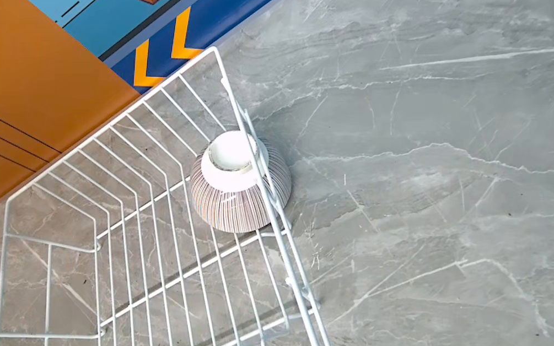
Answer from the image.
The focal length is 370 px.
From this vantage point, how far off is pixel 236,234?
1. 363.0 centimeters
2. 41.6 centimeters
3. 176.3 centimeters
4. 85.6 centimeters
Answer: 2
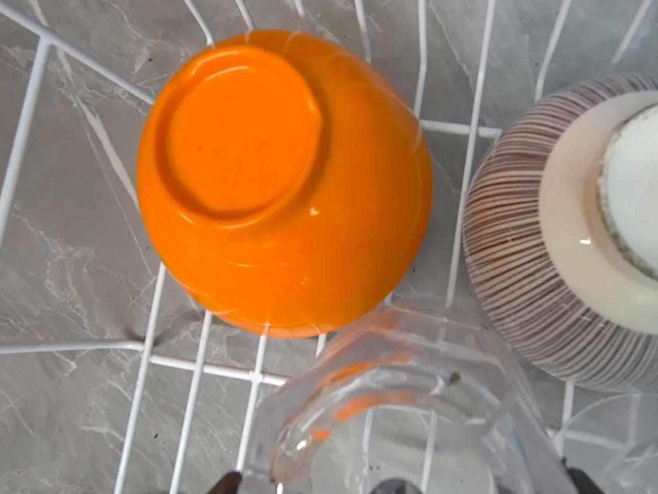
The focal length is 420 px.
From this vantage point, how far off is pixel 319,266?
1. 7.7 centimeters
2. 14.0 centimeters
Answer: 2
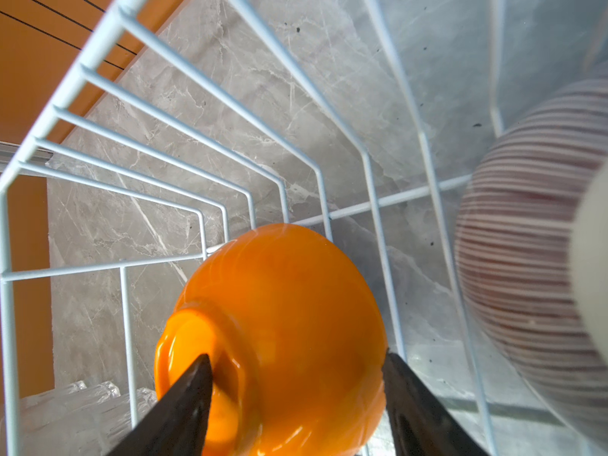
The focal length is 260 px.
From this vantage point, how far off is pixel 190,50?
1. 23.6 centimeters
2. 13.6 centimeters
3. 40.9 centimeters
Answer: 1
